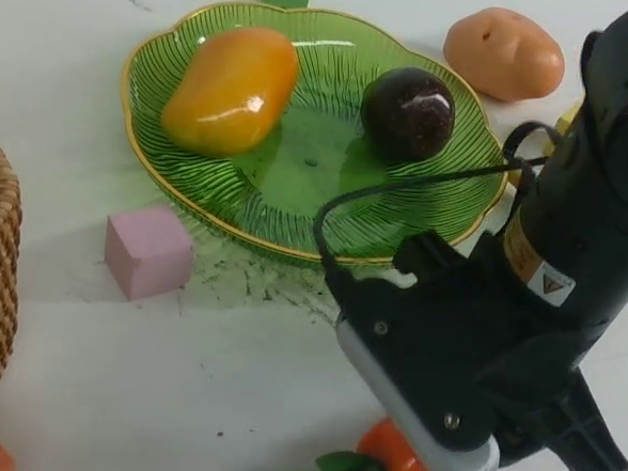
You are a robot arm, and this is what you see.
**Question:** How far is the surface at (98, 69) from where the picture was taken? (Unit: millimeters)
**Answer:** Depth: 664 mm.

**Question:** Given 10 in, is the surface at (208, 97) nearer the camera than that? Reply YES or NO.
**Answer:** NO

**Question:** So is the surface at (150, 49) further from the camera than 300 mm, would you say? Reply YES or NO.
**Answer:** YES

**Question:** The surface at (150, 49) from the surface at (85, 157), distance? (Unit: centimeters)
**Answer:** Best guess: 8.9 cm.

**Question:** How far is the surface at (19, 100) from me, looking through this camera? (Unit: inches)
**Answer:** 24.6 in from the camera.

